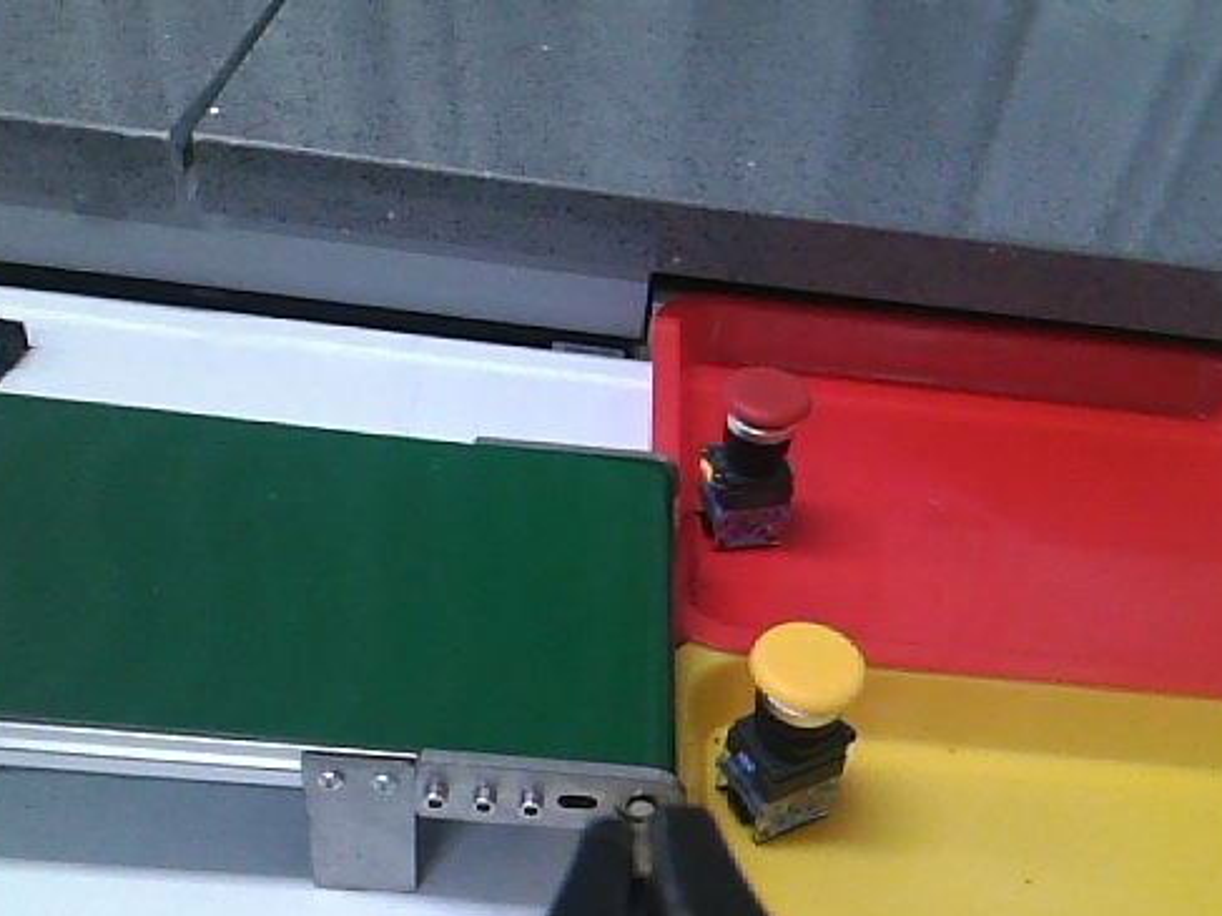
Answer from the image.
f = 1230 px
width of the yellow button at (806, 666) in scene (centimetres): 4
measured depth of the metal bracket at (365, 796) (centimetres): 37
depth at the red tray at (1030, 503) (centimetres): 59
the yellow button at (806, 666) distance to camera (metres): 0.40
